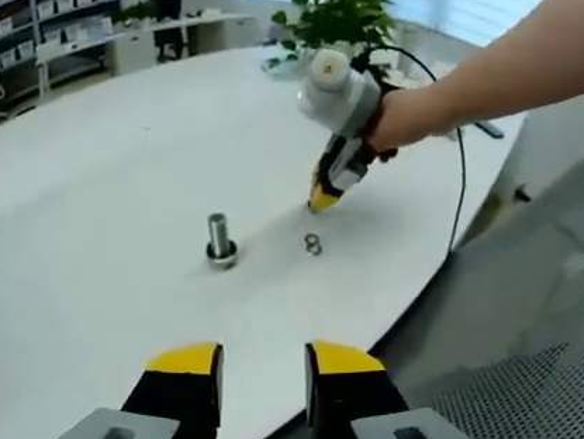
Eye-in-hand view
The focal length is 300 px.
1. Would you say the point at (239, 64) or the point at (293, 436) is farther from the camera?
The point at (239, 64).
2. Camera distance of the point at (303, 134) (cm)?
59.4 centimetres.
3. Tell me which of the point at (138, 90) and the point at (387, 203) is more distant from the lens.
The point at (138, 90).
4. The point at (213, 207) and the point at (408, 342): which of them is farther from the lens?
The point at (213, 207).
